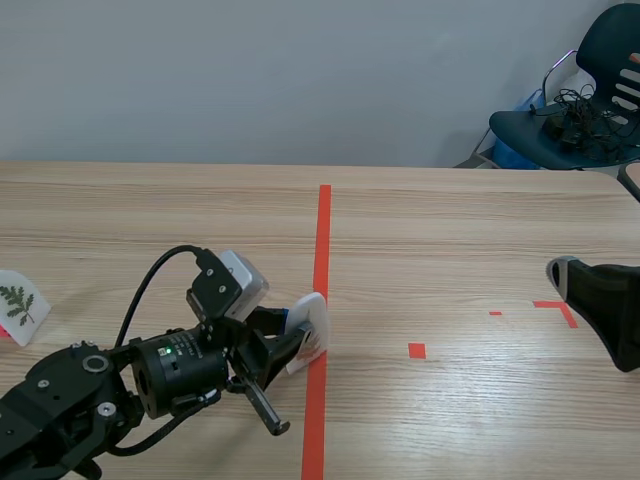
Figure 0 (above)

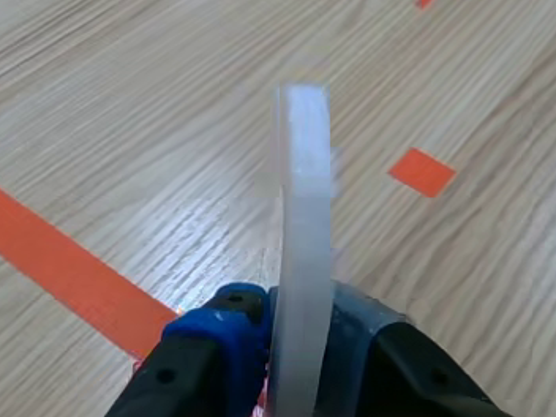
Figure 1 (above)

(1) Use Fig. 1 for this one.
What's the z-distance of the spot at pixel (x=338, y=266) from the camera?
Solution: 20.5 cm
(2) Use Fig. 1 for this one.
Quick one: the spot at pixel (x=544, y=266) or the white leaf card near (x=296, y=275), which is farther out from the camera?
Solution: The spot at pixel (x=544, y=266)
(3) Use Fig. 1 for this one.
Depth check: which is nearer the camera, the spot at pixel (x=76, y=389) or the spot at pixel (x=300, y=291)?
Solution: The spot at pixel (x=300, y=291)
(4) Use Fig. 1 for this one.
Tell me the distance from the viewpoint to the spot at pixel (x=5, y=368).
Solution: 17.2 cm
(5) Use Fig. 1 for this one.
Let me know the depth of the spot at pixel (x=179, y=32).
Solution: 28.6 cm
